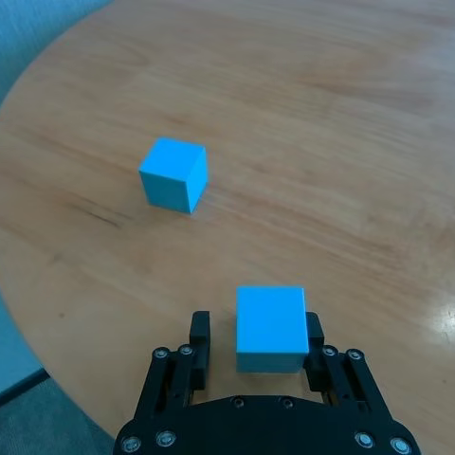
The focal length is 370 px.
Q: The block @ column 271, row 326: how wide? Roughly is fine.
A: roughly 3 cm
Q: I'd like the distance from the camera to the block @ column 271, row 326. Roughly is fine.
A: roughly 15 cm
